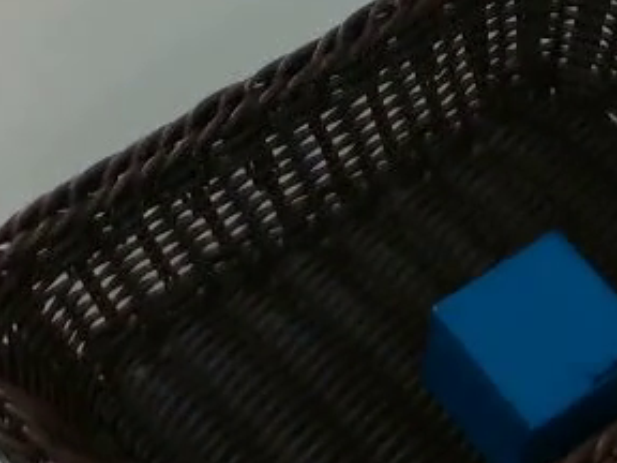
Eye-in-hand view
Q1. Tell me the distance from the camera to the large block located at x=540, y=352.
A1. 15.1 inches

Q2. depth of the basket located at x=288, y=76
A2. 17.9 inches

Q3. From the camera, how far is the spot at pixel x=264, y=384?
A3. 17.6 inches

